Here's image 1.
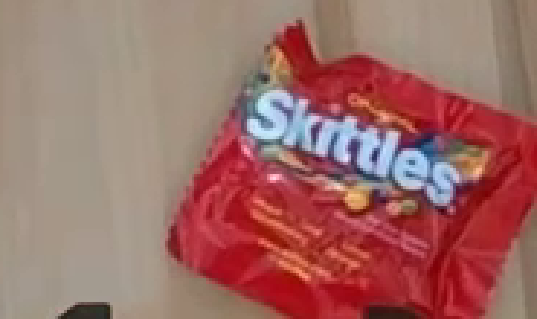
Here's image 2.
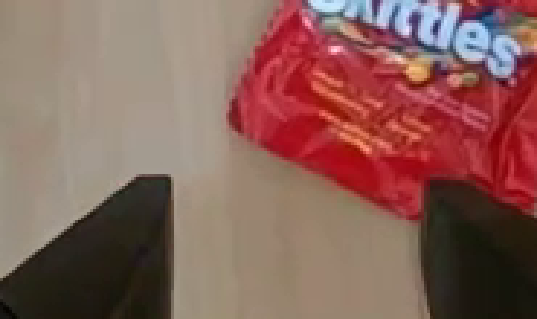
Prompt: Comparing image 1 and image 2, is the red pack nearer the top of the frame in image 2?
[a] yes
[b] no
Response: a

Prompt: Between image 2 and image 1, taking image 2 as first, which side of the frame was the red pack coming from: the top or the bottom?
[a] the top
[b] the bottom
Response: a

